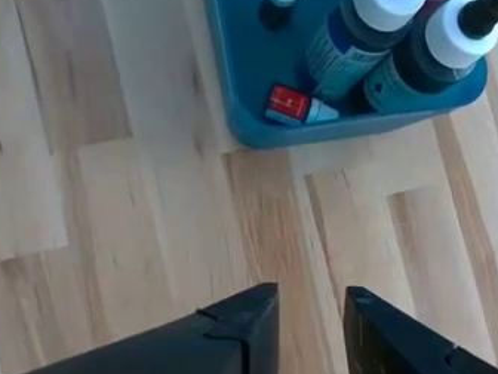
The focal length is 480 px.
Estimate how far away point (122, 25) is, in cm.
26.4
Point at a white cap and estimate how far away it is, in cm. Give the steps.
Position in the image: (458, 49)
Opposite edges: (440, 6), (479, 57)
Apparent size = √((479 − 440)² + (57 − 6)²) = 64 px
Actual size ≈ 2.6 cm
Depth = focal length × actual size / apparent size = 480 × 2.6 / 64 = 19.5 cm
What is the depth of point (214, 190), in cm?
26.5
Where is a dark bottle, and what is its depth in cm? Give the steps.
Position in the image: (432, 60)
Opposite edges: (424, 23), (471, 71)
Apparent size = √((471 − 424)² + (71 − 23)²) = 67 px
Actual size ≈ 2.9 cm
Depth = focal length × actual size / apparent size = 480 × 2.9 / 67 = 20.8 cm
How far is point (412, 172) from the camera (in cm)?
29.1
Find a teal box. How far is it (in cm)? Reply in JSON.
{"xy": [260, 52], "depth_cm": 27.9}
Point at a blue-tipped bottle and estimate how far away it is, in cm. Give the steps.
Position in the image: (366, 25)
Opposite edges: (342, 1), (396, 43)
Apparent size = √((396 − 342)² + (43 − 1)²) = 68 px
Actual size ≈ 2.9 cm
Depth = focal length × actual size / apparent size = 480 × 2.9 / 68 = 20.5 cm
